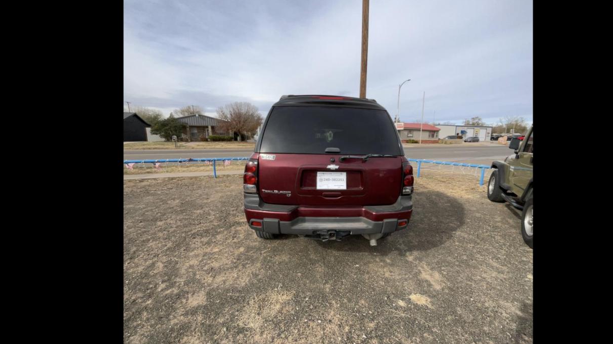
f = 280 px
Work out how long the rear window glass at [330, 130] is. Best guess, 1.56 m.
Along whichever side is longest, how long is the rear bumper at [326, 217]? Roughly 1.80 m at its longest.
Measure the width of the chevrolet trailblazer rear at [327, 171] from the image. Somewhere near 1.86 m.
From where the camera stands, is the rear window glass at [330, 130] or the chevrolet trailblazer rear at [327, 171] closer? The chevrolet trailblazer rear, it seems.
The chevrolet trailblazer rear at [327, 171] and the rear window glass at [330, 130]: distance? Around 0.68 m, point to point.
